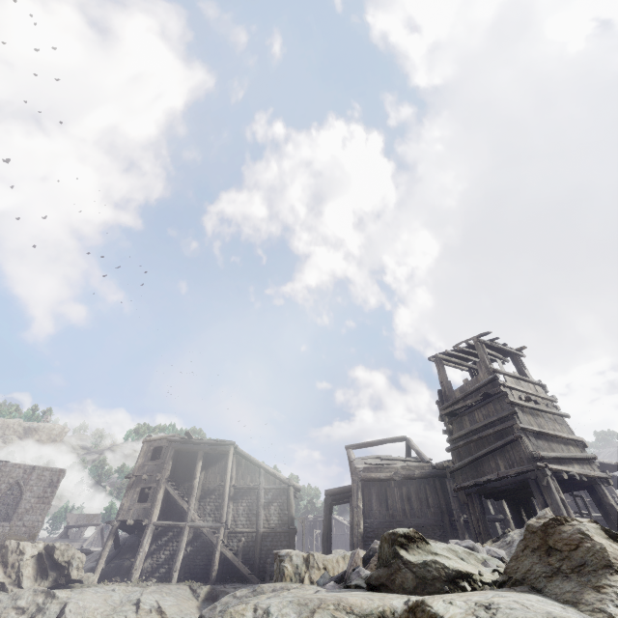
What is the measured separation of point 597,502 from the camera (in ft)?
36.6

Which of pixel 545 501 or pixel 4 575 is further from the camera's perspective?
pixel 4 575

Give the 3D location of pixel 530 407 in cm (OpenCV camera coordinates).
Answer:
(874, 386, 1218)

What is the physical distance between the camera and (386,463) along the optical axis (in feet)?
67.3

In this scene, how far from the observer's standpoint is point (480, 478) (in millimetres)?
11922

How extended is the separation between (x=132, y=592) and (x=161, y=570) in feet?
17.6

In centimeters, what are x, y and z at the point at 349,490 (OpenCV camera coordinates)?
(303, 1368, 2334)

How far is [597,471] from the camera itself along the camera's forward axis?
1145cm

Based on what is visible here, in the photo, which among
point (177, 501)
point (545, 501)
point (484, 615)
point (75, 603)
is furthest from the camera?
point (177, 501)

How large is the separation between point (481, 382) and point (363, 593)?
1154 cm

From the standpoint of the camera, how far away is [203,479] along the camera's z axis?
24906mm

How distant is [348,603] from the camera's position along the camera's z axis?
2990mm

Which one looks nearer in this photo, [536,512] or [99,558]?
[536,512]

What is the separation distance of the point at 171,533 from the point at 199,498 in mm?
2653

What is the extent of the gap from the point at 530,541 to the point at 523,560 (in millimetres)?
195

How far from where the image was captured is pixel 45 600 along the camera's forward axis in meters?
14.3

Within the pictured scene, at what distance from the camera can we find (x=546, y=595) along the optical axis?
2.65m

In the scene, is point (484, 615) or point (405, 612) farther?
point (405, 612)

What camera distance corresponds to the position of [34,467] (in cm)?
2773

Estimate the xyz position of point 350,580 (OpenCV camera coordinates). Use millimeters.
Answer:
(768, 5089, 5785)

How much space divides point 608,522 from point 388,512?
10.4m

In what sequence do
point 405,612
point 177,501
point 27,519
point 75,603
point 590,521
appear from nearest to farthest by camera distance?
point 405,612
point 590,521
point 75,603
point 177,501
point 27,519

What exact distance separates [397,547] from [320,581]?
4.18m
